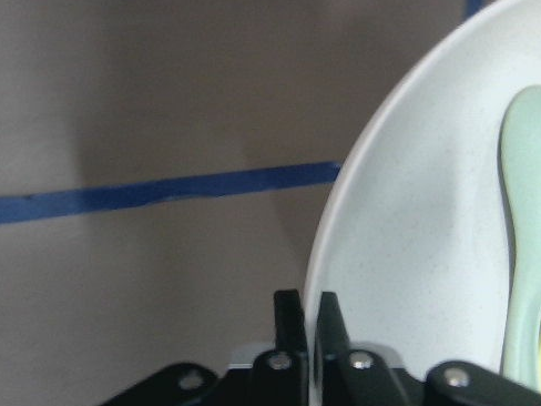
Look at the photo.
(1) checking depth order, the point at (x=325, y=43) or the point at (x=9, y=46) nearer the camera? Use a full sentence.
Solution: Depth-wise, of the point at (x=325, y=43) and the point at (x=9, y=46), the nearer is the point at (x=9, y=46).
(2) In this picture, how far from the camera is the point at (x=34, y=144)? Use a full sentence.
Solution: As far as I can tell, the point at (x=34, y=144) is 19.9 cm from the camera.
(3) Do you think the point at (x=257, y=313) or the point at (x=19, y=357) is closer to the camera? Use a full sentence.
Solution: In the depth comparison of the point at (x=257, y=313) and the point at (x=19, y=357), the closer one is the point at (x=19, y=357).
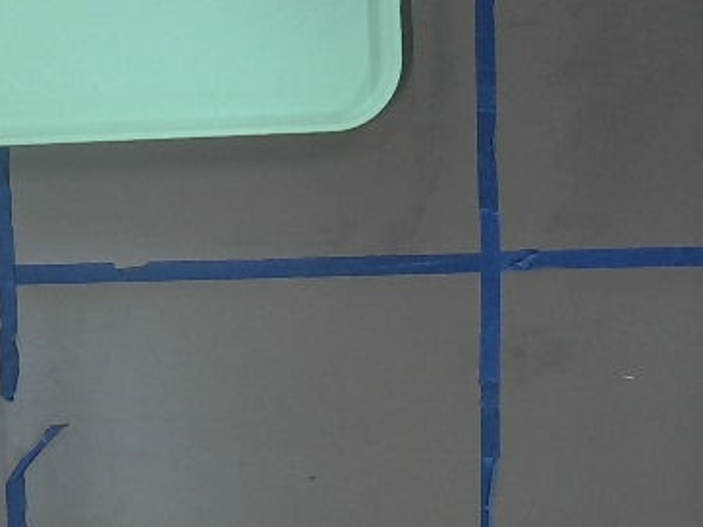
(4) In this picture, how far from the camera is the point at (x=665, y=365)? Use a full sentence.
Solution: As far as I can tell, the point at (x=665, y=365) is 46.9 cm from the camera.
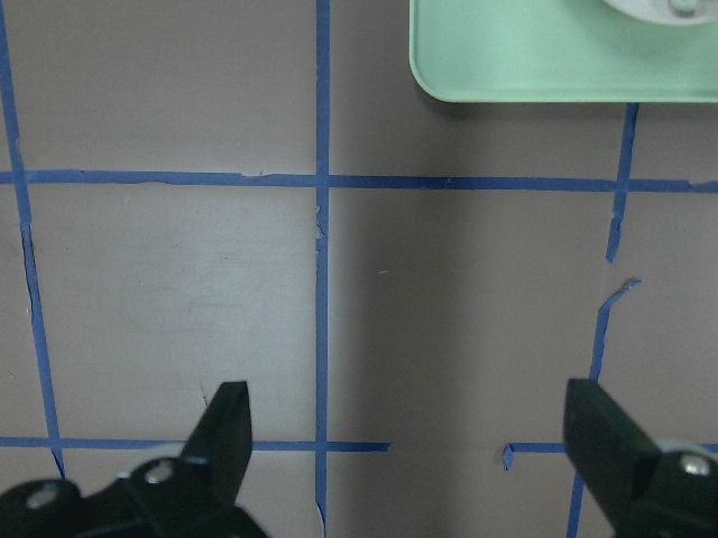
(5) In this picture, how far from the camera is the point at (x=185, y=289)? Use a full sentence.
Solution: As far as I can tell, the point at (x=185, y=289) is 43.3 cm from the camera.
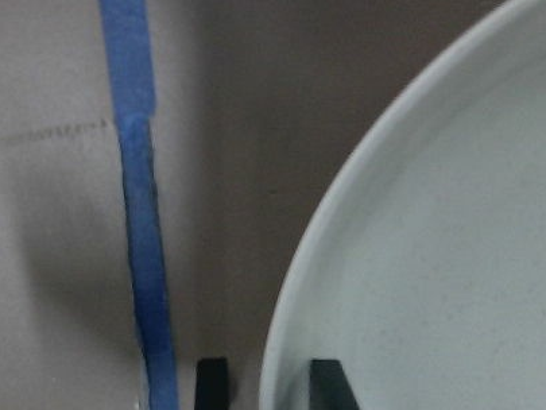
(6) In this picture, how far from the camera is the point at (x=388, y=184)? Use a full sentence.
Solution: As far as I can tell, the point at (x=388, y=184) is 15.5 cm from the camera.
